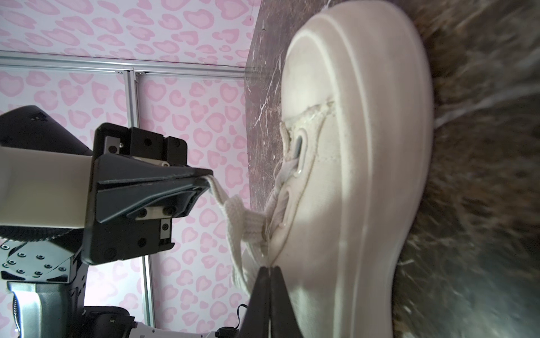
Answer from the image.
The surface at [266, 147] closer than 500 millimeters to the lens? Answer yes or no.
yes
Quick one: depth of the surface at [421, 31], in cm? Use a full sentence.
The surface at [421, 31] appears at a camera distance of 8.7 centimeters.
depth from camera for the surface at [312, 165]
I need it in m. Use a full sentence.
From the viewpoint of this photo, the surface at [312, 165] is 0.091 meters away.
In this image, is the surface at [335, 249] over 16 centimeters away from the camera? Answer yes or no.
no
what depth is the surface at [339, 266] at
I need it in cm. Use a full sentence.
Looking through the camera, the surface at [339, 266] is about 8.8 centimeters away.
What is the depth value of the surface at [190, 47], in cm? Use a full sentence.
The camera is separated from the surface at [190, 47] by 59.1 centimeters.
